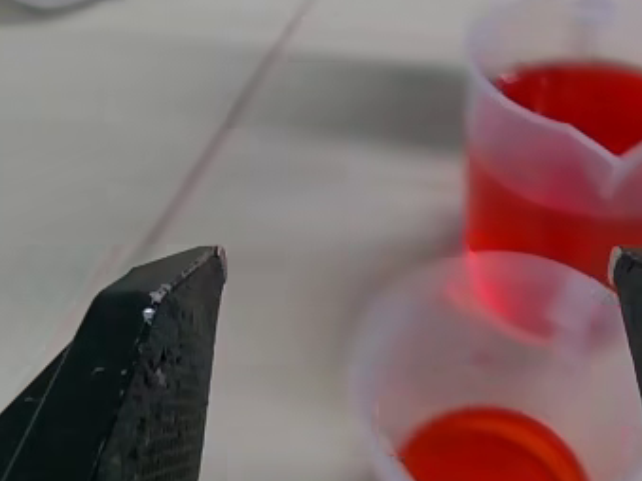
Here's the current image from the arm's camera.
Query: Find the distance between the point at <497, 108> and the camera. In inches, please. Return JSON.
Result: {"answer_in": 8.9}
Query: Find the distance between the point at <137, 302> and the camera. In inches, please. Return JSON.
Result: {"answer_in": 3.0}
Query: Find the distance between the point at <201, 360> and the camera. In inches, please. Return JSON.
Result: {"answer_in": 3.6}
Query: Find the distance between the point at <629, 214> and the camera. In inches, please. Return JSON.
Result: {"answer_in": 8.8}
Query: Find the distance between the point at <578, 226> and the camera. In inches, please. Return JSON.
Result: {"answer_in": 9.0}
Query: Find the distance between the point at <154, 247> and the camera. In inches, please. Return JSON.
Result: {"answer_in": 13.0}
